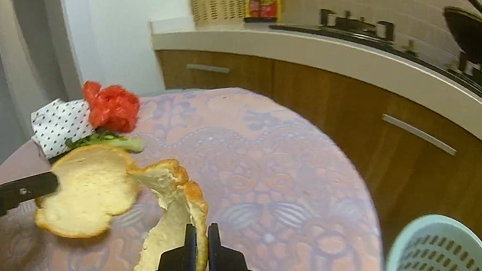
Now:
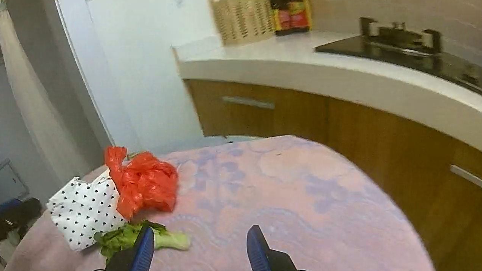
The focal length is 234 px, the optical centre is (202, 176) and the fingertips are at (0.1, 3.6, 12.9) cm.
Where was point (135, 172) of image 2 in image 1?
[106, 96]
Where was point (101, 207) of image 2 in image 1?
[74, 121]
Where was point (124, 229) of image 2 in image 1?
[91, 137]
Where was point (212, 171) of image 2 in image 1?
[168, 108]
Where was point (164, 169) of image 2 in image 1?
[128, 96]
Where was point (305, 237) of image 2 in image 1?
[238, 144]
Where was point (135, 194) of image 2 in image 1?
[104, 110]
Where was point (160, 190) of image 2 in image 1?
[124, 111]
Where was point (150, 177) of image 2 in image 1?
[117, 101]
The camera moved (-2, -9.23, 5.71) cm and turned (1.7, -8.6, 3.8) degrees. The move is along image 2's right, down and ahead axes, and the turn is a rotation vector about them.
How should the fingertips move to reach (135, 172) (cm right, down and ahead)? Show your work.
Match in image 1: (106, 96)
Lens distortion: too large to triangulate
Depth by eye: about 26.6 cm
Right of the camera: about -7.8 cm
Down from the camera: about -0.5 cm
Offset = (right, down, depth) - fingertips = (-7.8, -0.5, 26.6) - (0.1, 3.6, 12.9) = (-7.9, -4.1, 13.7) cm
Is that point where the fingertips would close? no
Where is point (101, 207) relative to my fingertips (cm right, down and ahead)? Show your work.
Match in image 1: (74, 121)
Lens distortion: too large to triangulate
Depth by eye: about 25.0 cm
Right of the camera: about -11.6 cm
Down from the camera: about 3.6 cm
Offset = (right, down, depth) - fingertips = (-11.6, 3.6, 25.0) - (0.1, 3.6, 12.9) = (-11.7, 0.0, 12.1) cm
Is that point where the fingertips would close? no
